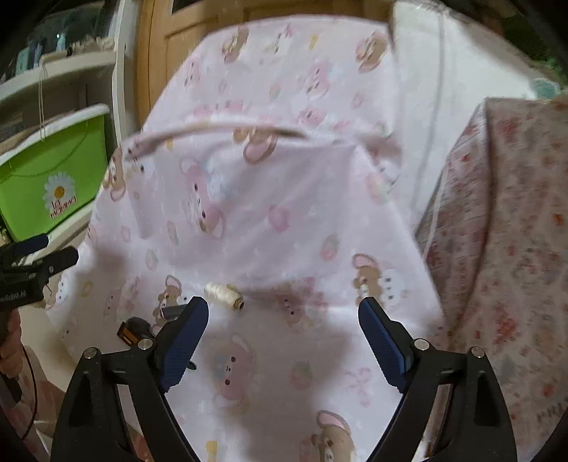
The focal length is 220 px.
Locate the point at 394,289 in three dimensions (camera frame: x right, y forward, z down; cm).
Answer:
(13.0, 22.8, 5.8)

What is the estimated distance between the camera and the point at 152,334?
0.690 feet

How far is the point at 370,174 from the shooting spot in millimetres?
200

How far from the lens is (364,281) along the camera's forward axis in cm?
24.0

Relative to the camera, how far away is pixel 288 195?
0.613 ft

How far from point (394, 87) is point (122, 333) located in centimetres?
49.3

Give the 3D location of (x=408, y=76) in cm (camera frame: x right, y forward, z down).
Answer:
(19.1, 22.1, -25.0)

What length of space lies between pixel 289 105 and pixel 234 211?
0.22 meters

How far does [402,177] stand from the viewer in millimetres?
313

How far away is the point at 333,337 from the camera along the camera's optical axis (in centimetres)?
22.7

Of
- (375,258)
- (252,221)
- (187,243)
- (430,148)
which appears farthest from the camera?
(430,148)

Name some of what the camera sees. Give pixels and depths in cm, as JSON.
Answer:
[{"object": "spool", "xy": [224, 293], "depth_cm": 25.3}]

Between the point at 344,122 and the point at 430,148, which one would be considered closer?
the point at 344,122

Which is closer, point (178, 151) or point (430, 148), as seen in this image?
point (178, 151)

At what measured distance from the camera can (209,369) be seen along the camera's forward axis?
0.19 meters

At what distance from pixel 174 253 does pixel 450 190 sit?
431mm

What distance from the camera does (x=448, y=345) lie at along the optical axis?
0.746 ft

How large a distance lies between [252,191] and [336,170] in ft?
0.25
